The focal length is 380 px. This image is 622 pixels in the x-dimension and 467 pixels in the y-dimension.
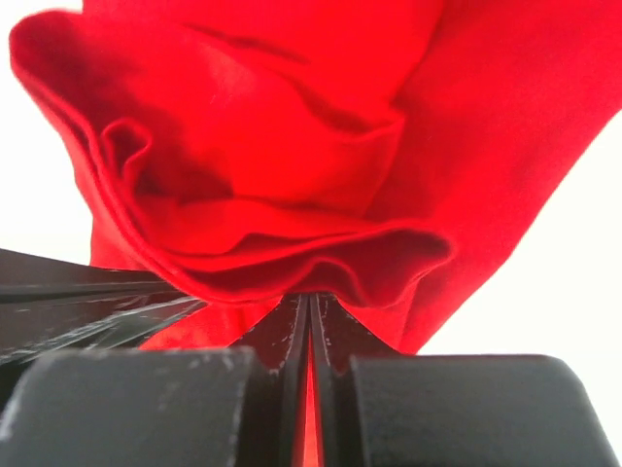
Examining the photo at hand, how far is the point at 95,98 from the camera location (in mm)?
176

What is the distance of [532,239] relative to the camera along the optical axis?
157 millimetres

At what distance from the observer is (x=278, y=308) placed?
10.7cm

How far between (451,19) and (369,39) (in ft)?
0.105

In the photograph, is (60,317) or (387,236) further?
(387,236)

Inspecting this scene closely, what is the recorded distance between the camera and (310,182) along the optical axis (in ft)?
0.545

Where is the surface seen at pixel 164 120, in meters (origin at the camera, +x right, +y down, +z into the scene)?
(-0.067, -0.054, 0.176)

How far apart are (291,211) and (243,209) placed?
2.1 centimetres

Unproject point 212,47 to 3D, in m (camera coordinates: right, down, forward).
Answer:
(-0.042, -0.081, 0.163)

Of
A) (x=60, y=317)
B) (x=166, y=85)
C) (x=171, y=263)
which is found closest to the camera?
(x=60, y=317)

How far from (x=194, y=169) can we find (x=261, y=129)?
38 millimetres

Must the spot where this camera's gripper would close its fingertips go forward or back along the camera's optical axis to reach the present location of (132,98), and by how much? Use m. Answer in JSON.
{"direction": "forward", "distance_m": 0.028}

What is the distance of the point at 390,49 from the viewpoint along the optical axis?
0.505 ft

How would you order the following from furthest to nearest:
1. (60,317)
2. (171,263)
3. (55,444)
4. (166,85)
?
1. (166,85)
2. (171,263)
3. (60,317)
4. (55,444)

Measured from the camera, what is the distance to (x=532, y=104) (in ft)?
0.498

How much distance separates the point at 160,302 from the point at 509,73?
17.3 cm

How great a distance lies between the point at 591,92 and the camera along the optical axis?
14.3 centimetres

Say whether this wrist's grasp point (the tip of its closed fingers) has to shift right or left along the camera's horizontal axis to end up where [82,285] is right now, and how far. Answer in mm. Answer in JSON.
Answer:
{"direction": "left", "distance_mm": 75}

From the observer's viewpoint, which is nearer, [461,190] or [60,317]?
[60,317]

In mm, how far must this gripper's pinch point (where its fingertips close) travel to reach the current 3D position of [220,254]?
39

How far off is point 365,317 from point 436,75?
0.352 ft

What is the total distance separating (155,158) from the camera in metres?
0.178

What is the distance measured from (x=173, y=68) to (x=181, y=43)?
11 millimetres

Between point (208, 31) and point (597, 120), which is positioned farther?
point (208, 31)

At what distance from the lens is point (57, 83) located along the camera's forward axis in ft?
0.560

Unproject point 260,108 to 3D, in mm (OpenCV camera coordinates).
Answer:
(-21, -54, 161)

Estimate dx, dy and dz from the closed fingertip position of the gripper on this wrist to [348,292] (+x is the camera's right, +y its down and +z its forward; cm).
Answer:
(1.7, 0.6, 1.0)
